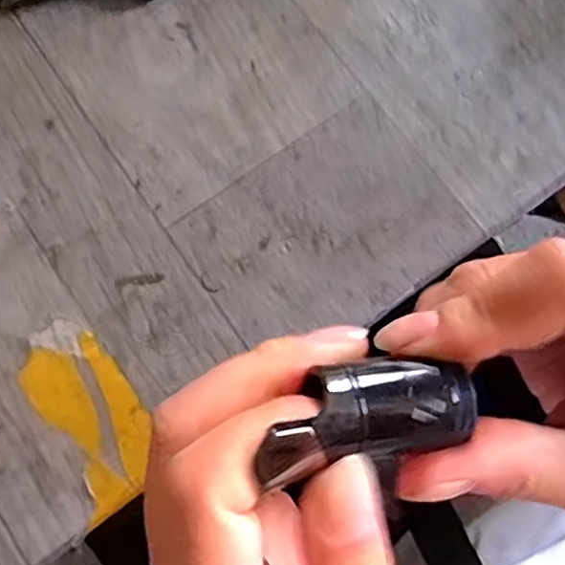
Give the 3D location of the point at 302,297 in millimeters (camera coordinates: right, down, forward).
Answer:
(10, 6, 311)

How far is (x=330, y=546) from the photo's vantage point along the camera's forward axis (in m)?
0.145

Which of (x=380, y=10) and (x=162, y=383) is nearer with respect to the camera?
(x=162, y=383)

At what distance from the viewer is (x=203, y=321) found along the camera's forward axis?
30.8cm

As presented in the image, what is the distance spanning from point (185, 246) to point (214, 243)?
1.4 centimetres

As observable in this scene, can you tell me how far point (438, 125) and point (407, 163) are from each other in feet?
0.089

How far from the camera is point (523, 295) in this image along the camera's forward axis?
0.145 meters

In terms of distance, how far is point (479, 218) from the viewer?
32.0 cm

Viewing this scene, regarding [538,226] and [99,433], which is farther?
[538,226]

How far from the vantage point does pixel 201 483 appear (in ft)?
0.448

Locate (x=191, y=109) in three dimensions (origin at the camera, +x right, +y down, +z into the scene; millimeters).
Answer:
(-47, -89, 326)

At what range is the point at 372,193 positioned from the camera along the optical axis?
320 millimetres

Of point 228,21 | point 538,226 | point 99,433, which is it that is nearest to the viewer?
point 99,433

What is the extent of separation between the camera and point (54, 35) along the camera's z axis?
12.97 inches

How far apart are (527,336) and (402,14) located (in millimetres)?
248

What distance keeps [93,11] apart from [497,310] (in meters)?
0.282

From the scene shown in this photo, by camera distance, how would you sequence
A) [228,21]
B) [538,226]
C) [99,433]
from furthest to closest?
[538,226], [228,21], [99,433]

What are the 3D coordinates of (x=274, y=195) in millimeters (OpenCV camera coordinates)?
(-4, -44, 319)

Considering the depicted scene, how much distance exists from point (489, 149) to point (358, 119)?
6.9cm

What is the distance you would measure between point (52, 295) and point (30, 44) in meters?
0.134

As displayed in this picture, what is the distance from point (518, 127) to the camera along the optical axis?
1.073 ft

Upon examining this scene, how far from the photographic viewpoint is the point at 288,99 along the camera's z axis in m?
0.329

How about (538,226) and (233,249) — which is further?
(538,226)
